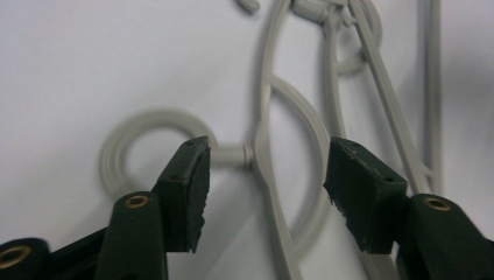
3D distance between the surface at (365,183) and the surface at (212,189) ... 9.5cm.
which farther the surface at (269,72) or the surface at (215,137) ... The surface at (269,72).
camera range to the surface at (365,183) ... 7.6cm.
the surface at (215,137) → the surface at (401,12) length ... 23.8cm.
estimated 3D distance, the surface at (84,20) to the surface at (269,72) ... 14.3cm.
the surface at (456,171) camera distance ... 18.6cm.
nearest to cam (the surface at (84,20)|the surface at (212,189)) ... The surface at (212,189).
